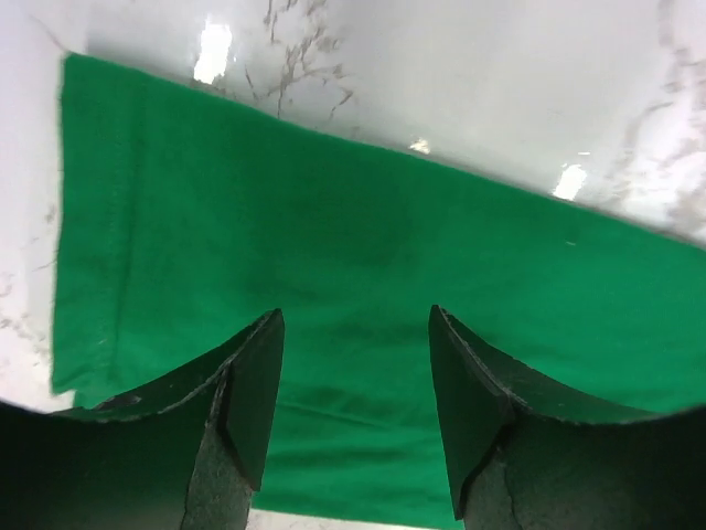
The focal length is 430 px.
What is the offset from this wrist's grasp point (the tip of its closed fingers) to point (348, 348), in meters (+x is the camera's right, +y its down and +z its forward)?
(-0.003, 0.016, 0.034)

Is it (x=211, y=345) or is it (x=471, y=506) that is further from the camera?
(x=211, y=345)

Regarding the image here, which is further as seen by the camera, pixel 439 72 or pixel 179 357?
pixel 179 357

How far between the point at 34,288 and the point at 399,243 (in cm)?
13.5

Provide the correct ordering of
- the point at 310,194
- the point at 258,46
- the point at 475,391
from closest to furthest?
the point at 475,391 → the point at 258,46 → the point at 310,194

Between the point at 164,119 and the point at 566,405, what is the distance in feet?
0.429

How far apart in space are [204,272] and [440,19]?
0.115 m

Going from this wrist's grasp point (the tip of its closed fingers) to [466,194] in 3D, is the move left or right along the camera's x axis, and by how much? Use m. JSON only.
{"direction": "right", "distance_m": 0.040}

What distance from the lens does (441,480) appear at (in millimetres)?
235

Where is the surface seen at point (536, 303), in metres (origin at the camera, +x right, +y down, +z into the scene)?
(0.076, 0.015, 0.184)

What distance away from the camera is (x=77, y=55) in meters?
0.121

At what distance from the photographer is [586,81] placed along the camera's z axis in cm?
14.3

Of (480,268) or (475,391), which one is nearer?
(475,391)

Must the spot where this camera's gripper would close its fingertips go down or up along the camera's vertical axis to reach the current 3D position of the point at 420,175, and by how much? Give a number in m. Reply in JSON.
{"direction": "up", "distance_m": 0.051}

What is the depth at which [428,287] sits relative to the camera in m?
0.174

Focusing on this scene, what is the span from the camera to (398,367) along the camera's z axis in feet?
0.630

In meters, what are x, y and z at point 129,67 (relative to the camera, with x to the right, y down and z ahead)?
(-0.067, -0.058, 0.124)

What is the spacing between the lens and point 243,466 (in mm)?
98

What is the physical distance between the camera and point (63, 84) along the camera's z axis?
4.85 inches

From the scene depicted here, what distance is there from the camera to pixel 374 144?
145 millimetres

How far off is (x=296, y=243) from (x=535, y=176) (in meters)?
0.091

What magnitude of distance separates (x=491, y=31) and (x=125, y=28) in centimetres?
10.8

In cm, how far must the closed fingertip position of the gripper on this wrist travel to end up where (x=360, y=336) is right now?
3.4

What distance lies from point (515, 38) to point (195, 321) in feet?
0.493

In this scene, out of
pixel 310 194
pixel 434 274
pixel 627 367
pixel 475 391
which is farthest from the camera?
pixel 627 367

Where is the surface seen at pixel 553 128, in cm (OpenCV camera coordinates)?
(6.8, -4.8, 15.0)

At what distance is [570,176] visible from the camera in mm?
160
